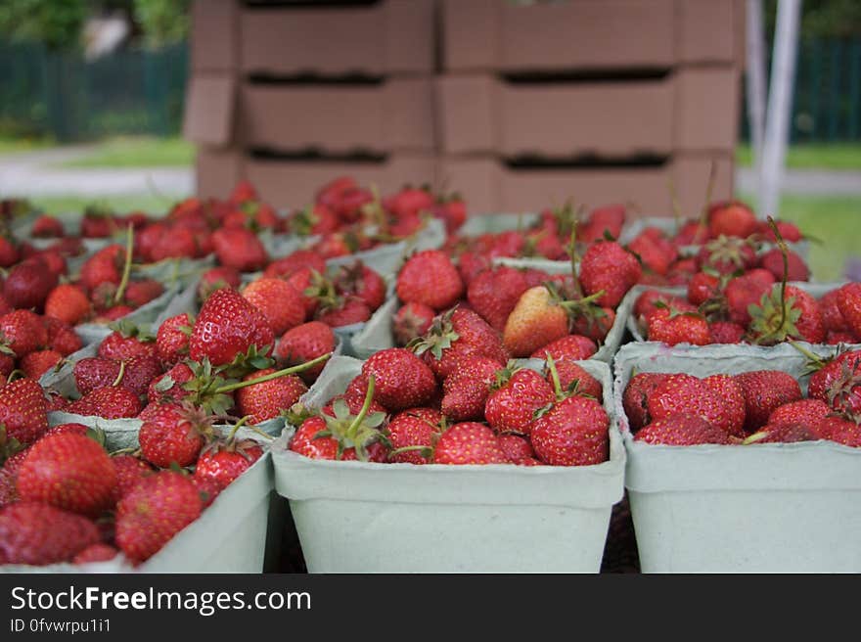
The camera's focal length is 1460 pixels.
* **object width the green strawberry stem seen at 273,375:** 3 millimetres
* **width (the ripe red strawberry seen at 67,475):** 35 millimetres
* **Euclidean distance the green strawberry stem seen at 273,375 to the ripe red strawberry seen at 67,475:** 111 millimetres
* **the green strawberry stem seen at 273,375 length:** 52 millimetres
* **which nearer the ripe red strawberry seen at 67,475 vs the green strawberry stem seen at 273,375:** The ripe red strawberry
